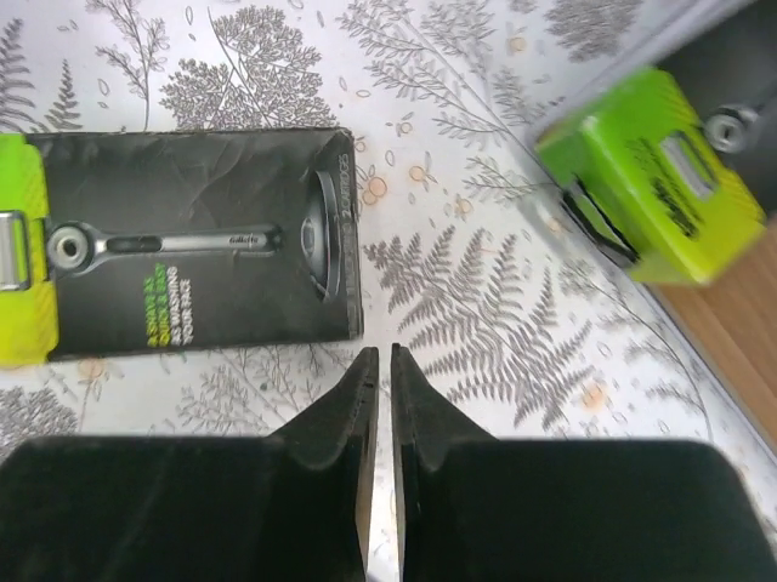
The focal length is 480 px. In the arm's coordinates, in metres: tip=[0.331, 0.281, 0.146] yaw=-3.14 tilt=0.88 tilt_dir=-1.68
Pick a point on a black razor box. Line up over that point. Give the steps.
Black razor box: pixel (192, 241)
Going straight down, the gripper lands at: (359, 329)
Gap right in the picture ≈ -0.076 m
Gap up in the picture ≈ 0.042 m
Picture right, in the arm's axes = (cos(yaw), sin(yaw)) = (cos(-3.14), sin(-3.14)) = (-1.000, -0.002)
Picture up, in the arm's axes = (-sin(yaw), cos(yaw)) = (0.002, -1.000)
Move = gap right * picture right + gap up * picture up = -0.076 * (-1.000, -0.002) + 0.042 * (0.002, -1.000) = (0.076, -0.042) m
Goal = tip + move = (0.331, 0.281) + (0.076, -0.042) = (0.407, 0.239) m
Distance to move = sqrt(0.076^2 + (-0.042)^2) = 0.087 m
Lined up to begin with (within 0.02 m)? 0.087 >= 0.02, so no
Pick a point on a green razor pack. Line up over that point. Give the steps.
Green razor pack: pixel (664, 175)
Going straight down, the gripper lands at: (359, 329)
Gap right in the picture ≈ 0.138 m
Gap up in the picture ≈ 0.076 m
Picture right, in the arm's axes = (cos(yaw), sin(yaw)) = (cos(-3.14), sin(-3.14)) = (-1.000, -0.002)
Picture up, in the arm's axes = (-sin(yaw), cos(yaw)) = (0.002, -1.000)
Move = gap right * picture right + gap up * picture up = 0.138 * (-1.000, -0.002) + 0.076 * (0.002, -1.000) = (-0.138, -0.076) m
Goal = tip + move = (0.331, 0.281) + (-0.138, -0.076) = (0.193, 0.205) m
Distance to move = sqrt((-0.138)^2 + (-0.076)^2) = 0.158 m
Lined up to begin with (within 0.02 m)? 0.158 >= 0.02, so no
